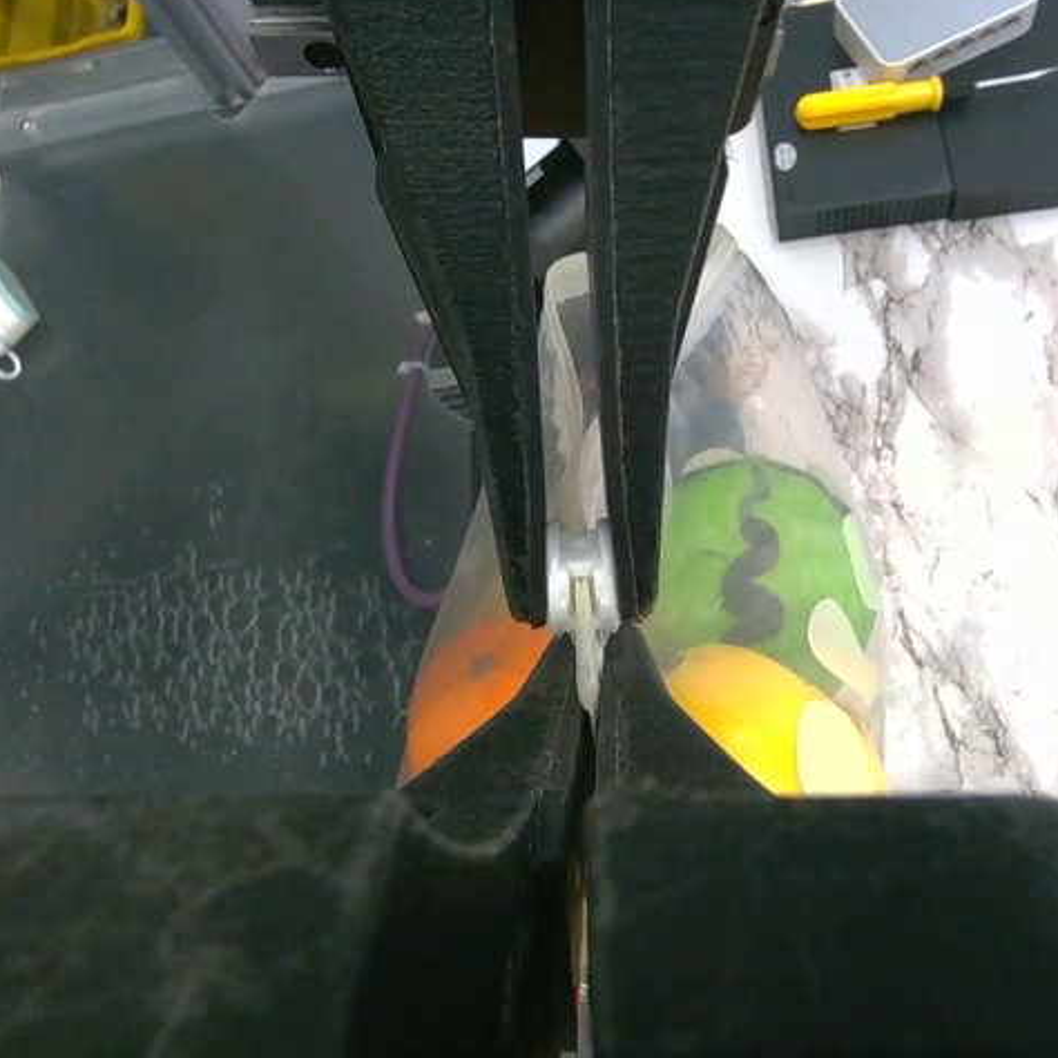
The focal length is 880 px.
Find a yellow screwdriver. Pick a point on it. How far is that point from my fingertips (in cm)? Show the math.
Where the fingertips would meet: at (608, 643), depth ≈ 14.9 cm
Yellow screwdriver: at (871, 103), depth ≈ 50.3 cm
Forward = object depth − fingertip depth = 50.3 − 14.9 = 35.4 cm
Right of the fingertips ≈ 13.8 cm
Down from the fingertips ≈ -26.6 cm
Distance = √(forward² + right² + down²) = √(35.4² + 13.8² + (-26.6)²) = 46.4 cm
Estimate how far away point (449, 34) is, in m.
0.083
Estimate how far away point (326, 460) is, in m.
0.530
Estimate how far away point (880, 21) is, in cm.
51.2
